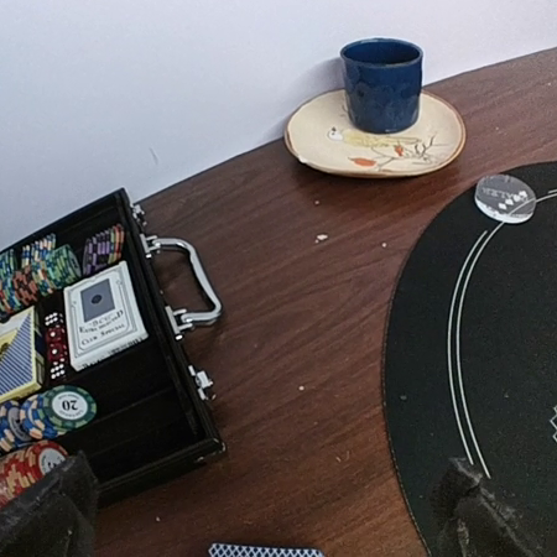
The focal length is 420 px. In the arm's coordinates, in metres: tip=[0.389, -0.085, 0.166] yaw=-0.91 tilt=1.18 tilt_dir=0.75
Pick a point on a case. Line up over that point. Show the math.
Case: at (152, 432)
Spot straight below the gripper: (317, 544)
Error right in the picture: about -0.106 m
Error up in the picture: about 0.072 m
Picture right, in the arm's axes = (cos(yaw), sin(yaw)) = (cos(-0.91), sin(-0.91)) = (0.614, -0.790)
Picture up, in the arm's axes = (-sin(yaw), cos(yaw)) = (0.790, 0.614)
Move = error right * picture right + error up * picture up = -0.106 * (0.614, -0.790) + 0.072 * (0.790, 0.614) = (-0.008, 0.128) m
New position = tip + move = (0.389, -0.085) + (-0.008, 0.128) = (0.381, 0.043) m
Distance to move = sqrt((-0.008)^2 + 0.128^2) = 0.128 m
Lined up before moving (within 0.02 m)? 0.128 >= 0.02, so no
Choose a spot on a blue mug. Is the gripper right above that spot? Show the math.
Blue mug: at (383, 68)
Spot straight below the gripper: (317, 544)
Error right in the picture: about 0.107 m
Error up in the picture: about 0.370 m
Picture right, in the arm's axes = (cos(yaw), sin(yaw)) = (cos(-0.91), sin(-0.91)) = (0.614, -0.790)
Picture up, in the arm's axes = (-sin(yaw), cos(yaw)) = (0.790, 0.614)
Move = error right * picture right + error up * picture up = 0.107 * (0.614, -0.790) + 0.370 * (0.790, 0.614) = (0.358, 0.143) m
New position = tip + move = (0.389, -0.085) + (0.358, 0.143) = (0.747, 0.058) m
Distance to move = sqrt(0.358^2 + 0.143^2) = 0.386 m
Lined up (within 0.02 m)? 0.386 >= 0.02, so no
